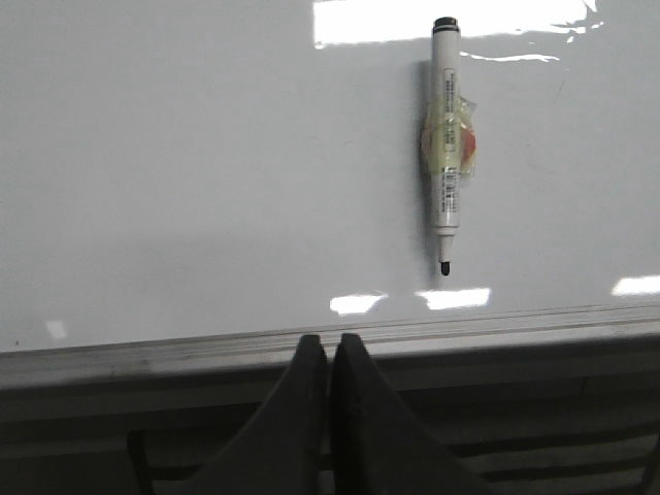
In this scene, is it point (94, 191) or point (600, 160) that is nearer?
point (94, 191)

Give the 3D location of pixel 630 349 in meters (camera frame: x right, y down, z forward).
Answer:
(0.171, 0.069, 0.292)

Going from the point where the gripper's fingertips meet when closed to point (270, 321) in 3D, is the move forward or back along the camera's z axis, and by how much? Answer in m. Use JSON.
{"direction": "forward", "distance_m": 0.161}

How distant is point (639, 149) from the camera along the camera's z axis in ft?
0.983

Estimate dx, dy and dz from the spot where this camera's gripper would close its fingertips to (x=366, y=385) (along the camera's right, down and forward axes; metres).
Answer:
(0.007, -0.005, -0.027)

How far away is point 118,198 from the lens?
10.91 inches

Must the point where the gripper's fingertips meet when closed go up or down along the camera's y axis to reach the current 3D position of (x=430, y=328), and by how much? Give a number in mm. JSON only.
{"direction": "down", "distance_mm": 23}

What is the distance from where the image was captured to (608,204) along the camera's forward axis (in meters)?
0.295

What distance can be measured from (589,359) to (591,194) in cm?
9.6

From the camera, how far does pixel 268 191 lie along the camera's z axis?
283 mm

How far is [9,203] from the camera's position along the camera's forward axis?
0.895 ft

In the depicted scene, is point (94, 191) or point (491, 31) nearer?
point (94, 191)

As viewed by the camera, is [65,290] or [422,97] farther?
[422,97]

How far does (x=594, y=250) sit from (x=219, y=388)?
22.5cm

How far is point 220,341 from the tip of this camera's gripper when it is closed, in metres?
0.171

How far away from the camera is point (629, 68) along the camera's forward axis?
30.3 cm

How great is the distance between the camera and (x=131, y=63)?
283 mm

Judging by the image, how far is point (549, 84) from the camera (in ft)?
0.983

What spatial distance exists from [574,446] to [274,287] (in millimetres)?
276

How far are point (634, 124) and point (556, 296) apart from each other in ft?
0.368

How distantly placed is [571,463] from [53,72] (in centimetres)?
44.7

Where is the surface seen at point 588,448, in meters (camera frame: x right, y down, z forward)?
(0.196, 0.169, 0.392)

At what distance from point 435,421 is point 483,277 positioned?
5.31 inches

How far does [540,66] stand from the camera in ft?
0.985

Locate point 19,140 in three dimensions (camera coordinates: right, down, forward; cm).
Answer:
(-16.7, -4.6, 27.6)
